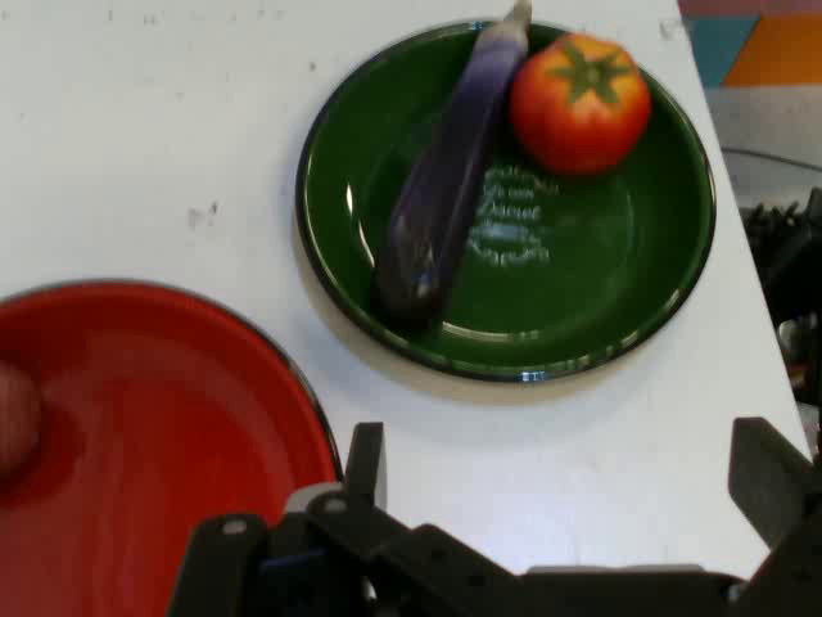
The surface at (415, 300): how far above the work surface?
1 inch
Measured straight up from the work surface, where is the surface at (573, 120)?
2 inches
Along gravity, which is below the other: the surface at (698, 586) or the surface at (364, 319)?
the surface at (364, 319)
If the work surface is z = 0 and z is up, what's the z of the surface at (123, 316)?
1 inch
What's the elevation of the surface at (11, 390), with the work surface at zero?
2 inches
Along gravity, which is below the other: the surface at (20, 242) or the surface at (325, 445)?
the surface at (20, 242)
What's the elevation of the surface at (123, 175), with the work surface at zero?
0 inches
